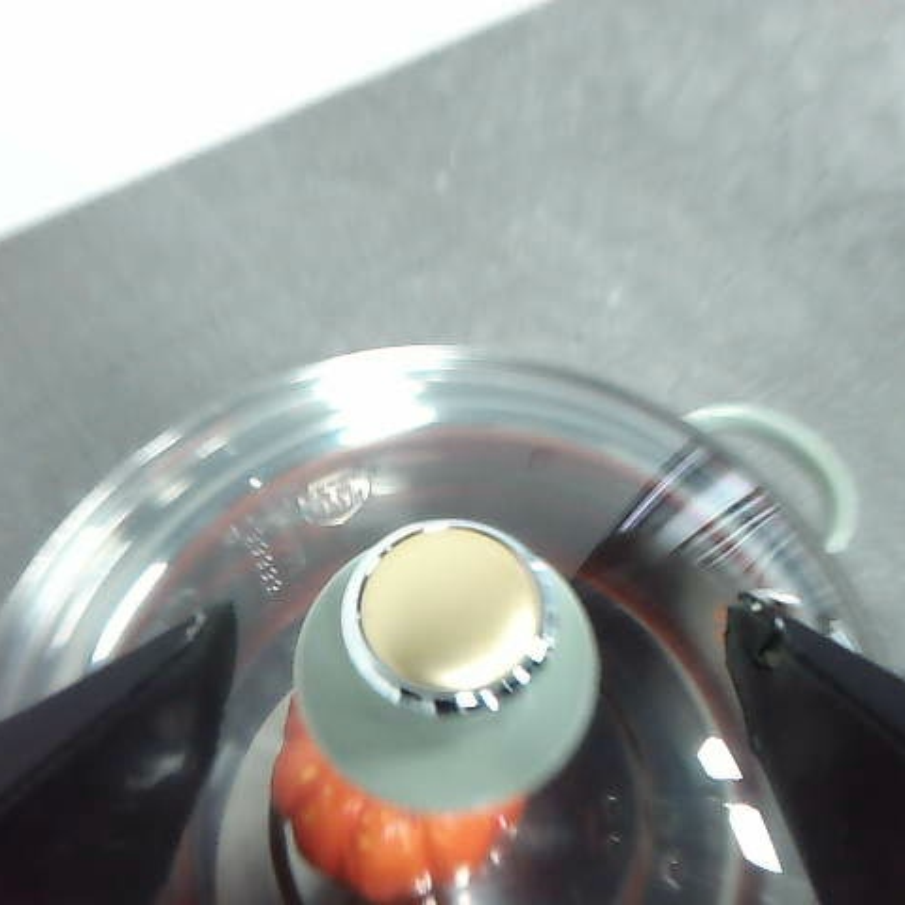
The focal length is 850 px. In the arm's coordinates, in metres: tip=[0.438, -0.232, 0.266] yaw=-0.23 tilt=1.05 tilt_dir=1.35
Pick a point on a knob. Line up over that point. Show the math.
Knob: pixel (447, 675)
Where the gripper would land: (491, 794)
Error right in the picture ≈ -0.009 m
Error up in the picture ≈ 0.017 m
Picture right, in the arm's axes = (cos(yaw), sin(yaw)) = (cos(-0.23), sin(-0.23)) = (0.974, -0.228)
Picture up, in the arm's axes = (-sin(yaw), cos(yaw)) = (0.228, 0.974)
Move = error right * picture right + error up * picture up = -0.009 * (0.974, -0.228) + 0.017 * (0.228, 0.974) = (-0.005, 0.019) m
Target = tip + move = (0.438, -0.232) + (-0.005, 0.019) = (0.433, -0.213) m
Length of the move = sqrt((-0.005)^2 + 0.019^2) = 0.01965 m
Lined up before moving (within 0.02 m)? 0.01965 < 0.02, so yes
